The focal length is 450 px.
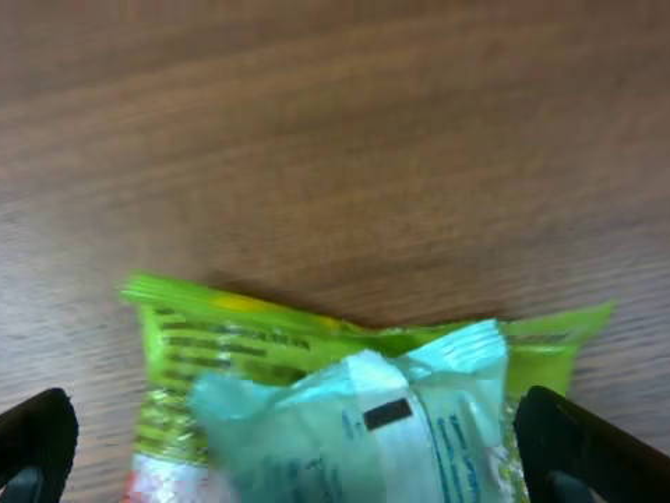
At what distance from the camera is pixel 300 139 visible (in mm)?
176

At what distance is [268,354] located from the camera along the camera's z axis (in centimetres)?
13.5

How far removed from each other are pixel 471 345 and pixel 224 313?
71mm

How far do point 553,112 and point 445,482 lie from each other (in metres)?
0.14

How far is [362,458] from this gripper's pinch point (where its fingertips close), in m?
0.03

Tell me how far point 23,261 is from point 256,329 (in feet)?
0.33

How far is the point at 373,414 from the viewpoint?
114 millimetres

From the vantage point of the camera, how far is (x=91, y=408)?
0.505 feet

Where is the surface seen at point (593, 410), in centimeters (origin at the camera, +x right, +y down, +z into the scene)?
(8.9, 5.5, 16.2)

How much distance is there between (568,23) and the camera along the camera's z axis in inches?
7.45

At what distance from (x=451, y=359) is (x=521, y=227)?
72 millimetres

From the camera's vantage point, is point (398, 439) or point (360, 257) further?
point (360, 257)

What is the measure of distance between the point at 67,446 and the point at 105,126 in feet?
0.42

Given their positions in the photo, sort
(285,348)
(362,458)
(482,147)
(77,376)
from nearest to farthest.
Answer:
(362,458)
(285,348)
(77,376)
(482,147)

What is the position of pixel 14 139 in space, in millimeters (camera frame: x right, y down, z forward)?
(-129, -45, 171)

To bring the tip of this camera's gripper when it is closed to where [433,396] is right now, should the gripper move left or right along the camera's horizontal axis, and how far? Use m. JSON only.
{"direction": "right", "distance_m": 0.033}

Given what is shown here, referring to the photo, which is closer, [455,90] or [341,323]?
[341,323]

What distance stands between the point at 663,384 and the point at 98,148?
0.22 meters

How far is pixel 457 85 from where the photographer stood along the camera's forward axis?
18.2 centimetres

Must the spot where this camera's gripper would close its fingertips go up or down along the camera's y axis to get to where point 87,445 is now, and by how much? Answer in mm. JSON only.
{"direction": "down", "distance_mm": 34}

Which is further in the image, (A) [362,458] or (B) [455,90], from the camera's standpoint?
(B) [455,90]

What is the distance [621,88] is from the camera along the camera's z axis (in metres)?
0.18

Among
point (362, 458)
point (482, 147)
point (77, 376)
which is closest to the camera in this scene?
point (362, 458)

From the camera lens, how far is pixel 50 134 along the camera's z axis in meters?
0.17

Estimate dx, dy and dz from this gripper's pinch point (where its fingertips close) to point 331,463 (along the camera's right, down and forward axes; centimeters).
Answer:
(0.8, 1.7, 1.5)

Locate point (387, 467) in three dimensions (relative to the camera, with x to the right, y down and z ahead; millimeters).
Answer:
(12, 52, 109)

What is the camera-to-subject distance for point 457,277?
6.63 inches
